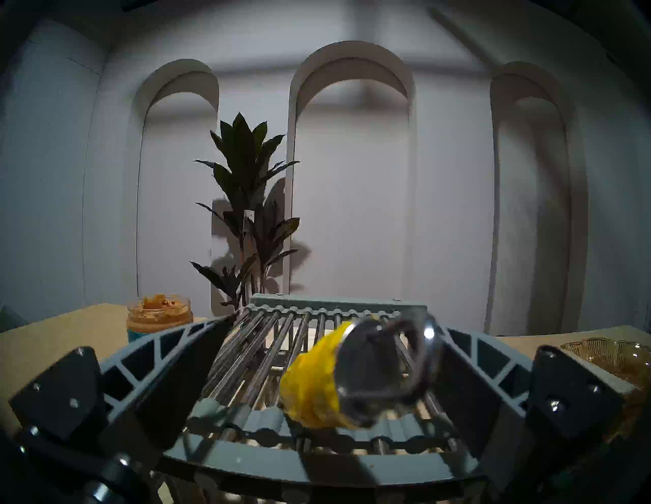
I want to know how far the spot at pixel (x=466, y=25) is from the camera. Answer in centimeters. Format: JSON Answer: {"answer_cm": 134.9}
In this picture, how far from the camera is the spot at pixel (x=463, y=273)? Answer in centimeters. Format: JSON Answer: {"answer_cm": 145.1}
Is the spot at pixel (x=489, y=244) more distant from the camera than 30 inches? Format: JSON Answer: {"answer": true}
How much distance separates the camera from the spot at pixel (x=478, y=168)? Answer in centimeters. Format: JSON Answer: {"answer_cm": 140.6}
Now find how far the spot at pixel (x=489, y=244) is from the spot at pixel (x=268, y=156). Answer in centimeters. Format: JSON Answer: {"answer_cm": 141.5}
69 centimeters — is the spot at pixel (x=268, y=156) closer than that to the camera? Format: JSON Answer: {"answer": false}
